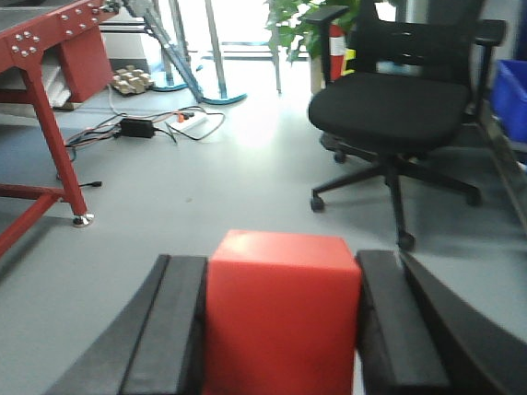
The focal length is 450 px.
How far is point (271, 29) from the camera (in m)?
2.470
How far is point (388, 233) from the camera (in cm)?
160.5
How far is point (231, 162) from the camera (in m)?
2.097
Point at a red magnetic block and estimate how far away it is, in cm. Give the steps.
Location: (283, 291)
Edge pixels: (207, 312), (356, 316)
Apparent size = sqrt((356 - 207)^2 + (316 - 312)^2) = 149 px
Physical size: about 3.1 cm
Depth = focal length * physical size / apparent size = 450 * 3.1 / 149 = 9.4 cm
